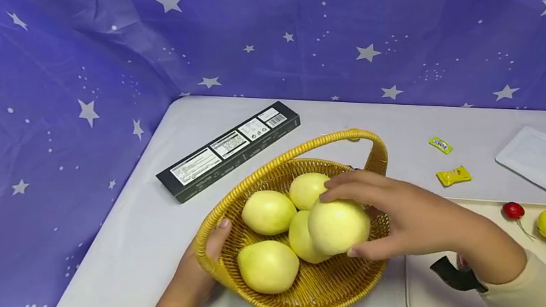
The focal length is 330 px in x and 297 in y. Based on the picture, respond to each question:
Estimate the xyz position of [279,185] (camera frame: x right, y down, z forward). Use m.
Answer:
(0.012, 0.058, 0.551)

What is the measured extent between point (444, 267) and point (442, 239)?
0.325ft

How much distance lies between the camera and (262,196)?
51.9 cm

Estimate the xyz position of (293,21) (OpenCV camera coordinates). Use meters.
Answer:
(0.036, -0.263, 0.582)

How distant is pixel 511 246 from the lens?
0.939 ft

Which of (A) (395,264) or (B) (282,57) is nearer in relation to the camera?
(A) (395,264)

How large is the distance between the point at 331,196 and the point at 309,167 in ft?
0.56

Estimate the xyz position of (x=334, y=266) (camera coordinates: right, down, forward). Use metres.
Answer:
(0.093, 0.191, 0.495)

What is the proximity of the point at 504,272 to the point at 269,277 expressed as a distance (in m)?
0.28

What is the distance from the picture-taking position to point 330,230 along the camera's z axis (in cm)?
35.8

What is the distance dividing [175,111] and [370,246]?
575 millimetres

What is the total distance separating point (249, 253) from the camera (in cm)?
46.5

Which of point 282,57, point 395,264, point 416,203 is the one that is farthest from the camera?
point 282,57

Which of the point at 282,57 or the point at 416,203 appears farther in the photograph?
the point at 282,57

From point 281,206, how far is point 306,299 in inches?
5.89

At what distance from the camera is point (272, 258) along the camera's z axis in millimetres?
450

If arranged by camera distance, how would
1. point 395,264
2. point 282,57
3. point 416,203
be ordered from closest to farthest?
point 416,203, point 395,264, point 282,57

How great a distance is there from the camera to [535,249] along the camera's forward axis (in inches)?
17.77

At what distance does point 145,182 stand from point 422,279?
20.00 inches

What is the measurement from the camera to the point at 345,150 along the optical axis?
0.63 metres

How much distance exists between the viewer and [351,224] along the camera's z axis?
35.0cm

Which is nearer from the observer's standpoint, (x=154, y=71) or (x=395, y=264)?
(x=395, y=264)

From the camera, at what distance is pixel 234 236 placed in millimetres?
529
